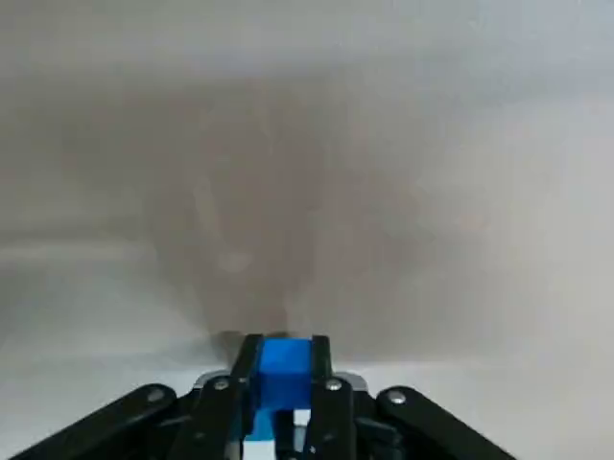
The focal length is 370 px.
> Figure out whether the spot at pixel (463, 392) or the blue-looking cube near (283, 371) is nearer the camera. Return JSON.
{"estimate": "blue-looking cube near (283, 371)"}
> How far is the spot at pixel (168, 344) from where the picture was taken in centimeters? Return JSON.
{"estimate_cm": 17.1}
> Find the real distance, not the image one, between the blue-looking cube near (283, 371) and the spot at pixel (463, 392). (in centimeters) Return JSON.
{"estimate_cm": 10.6}
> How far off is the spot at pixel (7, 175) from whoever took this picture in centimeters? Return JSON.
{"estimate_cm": 14.2}
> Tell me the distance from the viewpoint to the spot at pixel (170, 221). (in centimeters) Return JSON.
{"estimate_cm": 15.0}
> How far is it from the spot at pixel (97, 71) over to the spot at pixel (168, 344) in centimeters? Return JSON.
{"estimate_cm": 11.6}
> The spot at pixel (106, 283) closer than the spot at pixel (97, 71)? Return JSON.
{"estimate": false}
